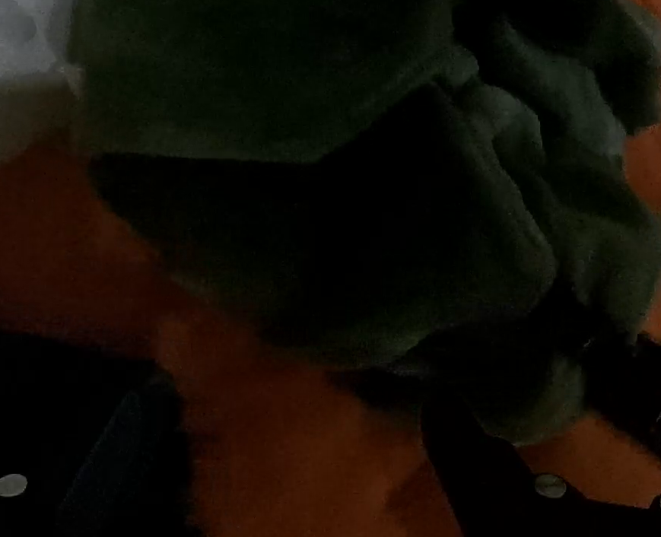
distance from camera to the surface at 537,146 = 20 cm
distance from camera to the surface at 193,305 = 21 cm
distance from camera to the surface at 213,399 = 20 cm
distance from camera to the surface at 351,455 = 19 cm
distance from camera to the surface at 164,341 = 20 cm
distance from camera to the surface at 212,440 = 19 cm
